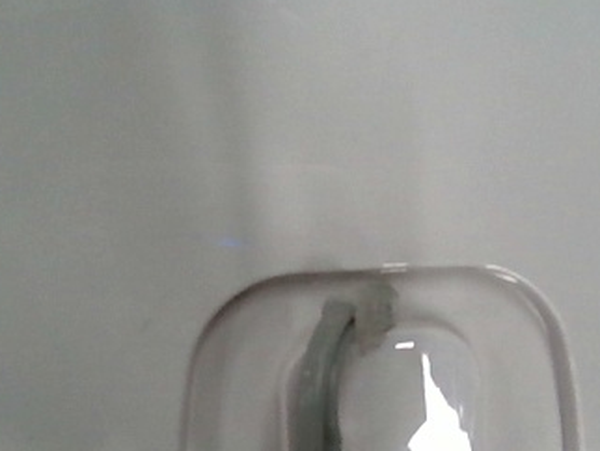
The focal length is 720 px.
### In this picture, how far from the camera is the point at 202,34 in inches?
6.3 inches

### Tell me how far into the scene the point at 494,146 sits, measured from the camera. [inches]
6.5 inches

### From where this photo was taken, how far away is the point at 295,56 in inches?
6.4 inches

